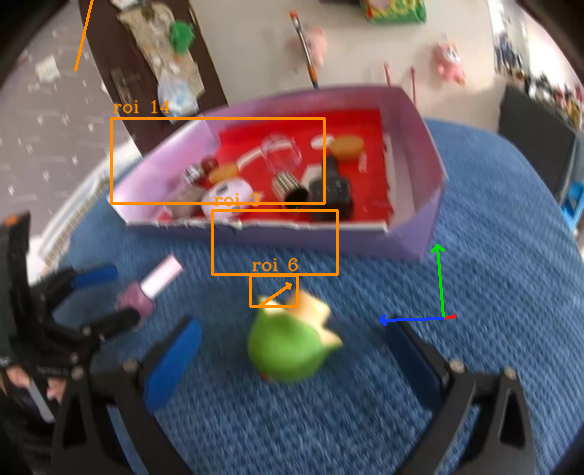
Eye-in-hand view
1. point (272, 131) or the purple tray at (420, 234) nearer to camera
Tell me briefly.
Closer: the purple tray at (420, 234)
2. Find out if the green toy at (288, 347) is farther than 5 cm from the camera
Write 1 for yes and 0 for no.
1
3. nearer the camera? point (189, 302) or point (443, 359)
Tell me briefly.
point (443, 359)
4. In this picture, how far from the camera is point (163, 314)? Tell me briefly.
Looks like 15.9 cm.
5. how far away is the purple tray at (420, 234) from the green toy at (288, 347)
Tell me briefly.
About 9.3 cm, straight-line.
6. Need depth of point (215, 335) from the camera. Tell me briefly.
13.8 cm, roughly.
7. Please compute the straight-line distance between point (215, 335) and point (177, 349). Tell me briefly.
Estimated: 5.8 cm.
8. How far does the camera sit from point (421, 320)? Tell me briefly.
Around 11.1 cm.
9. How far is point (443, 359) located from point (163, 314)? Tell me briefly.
About 19.0 cm, straight-line.
